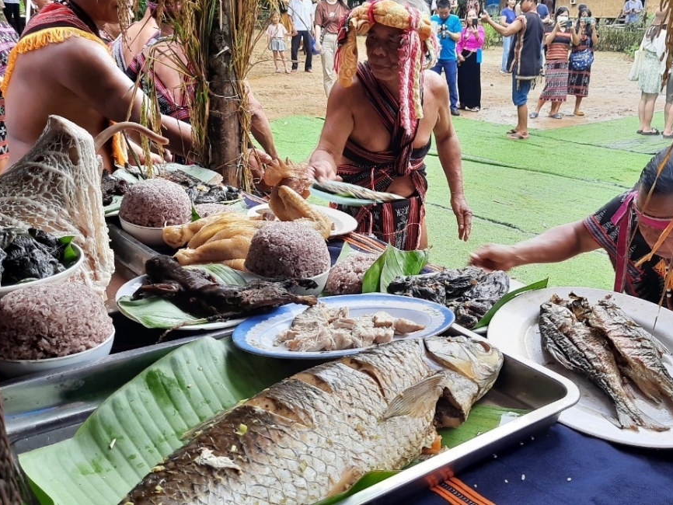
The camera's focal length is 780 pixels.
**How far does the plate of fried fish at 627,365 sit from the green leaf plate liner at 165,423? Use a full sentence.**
The green leaf plate liner at 165,423 and the plate of fried fish at 627,365 sit about 17.8 inches from each other.

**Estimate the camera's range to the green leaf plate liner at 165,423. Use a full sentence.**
The camera sees the green leaf plate liner at 165,423 at a depth of 27.8 inches.

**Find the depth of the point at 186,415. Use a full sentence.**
Along the camera's viewing axis, the point at 186,415 is 28.4 inches out.

